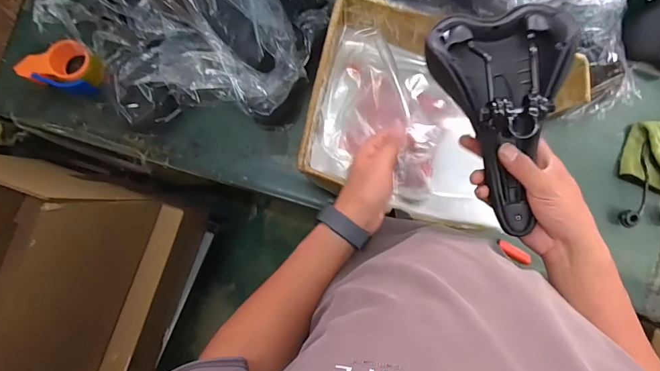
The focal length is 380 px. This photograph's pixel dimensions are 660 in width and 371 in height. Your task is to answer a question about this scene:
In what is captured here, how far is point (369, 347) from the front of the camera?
23.5 centimetres

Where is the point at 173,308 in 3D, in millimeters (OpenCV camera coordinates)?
(-440, 346, 1080)

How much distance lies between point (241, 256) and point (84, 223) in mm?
738

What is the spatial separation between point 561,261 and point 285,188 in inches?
20.50

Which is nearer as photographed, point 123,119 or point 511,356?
point 511,356

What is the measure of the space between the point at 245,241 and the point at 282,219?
0.156 m

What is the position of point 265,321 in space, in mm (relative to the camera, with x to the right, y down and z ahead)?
(-66, 140, 393)

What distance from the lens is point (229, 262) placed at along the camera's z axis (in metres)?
1.330

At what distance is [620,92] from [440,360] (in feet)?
2.598

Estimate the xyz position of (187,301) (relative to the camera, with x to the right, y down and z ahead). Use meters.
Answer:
(-0.407, 0.331, 1.097)

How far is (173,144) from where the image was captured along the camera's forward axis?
77.5cm

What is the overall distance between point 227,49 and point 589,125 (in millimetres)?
734

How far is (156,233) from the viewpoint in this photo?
884 mm

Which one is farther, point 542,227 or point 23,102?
point 23,102

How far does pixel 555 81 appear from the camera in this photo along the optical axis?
39.3 cm

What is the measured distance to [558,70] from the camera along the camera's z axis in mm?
390

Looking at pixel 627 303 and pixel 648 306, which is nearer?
pixel 627 303

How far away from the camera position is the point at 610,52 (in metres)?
0.697

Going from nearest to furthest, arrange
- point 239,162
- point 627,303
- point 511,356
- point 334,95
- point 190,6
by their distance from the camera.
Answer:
point 511,356
point 627,303
point 190,6
point 334,95
point 239,162

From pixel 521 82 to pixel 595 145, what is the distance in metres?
0.488

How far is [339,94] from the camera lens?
0.719 m

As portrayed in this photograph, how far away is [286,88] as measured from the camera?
0.655 m

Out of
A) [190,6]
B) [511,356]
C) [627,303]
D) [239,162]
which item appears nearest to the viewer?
[511,356]
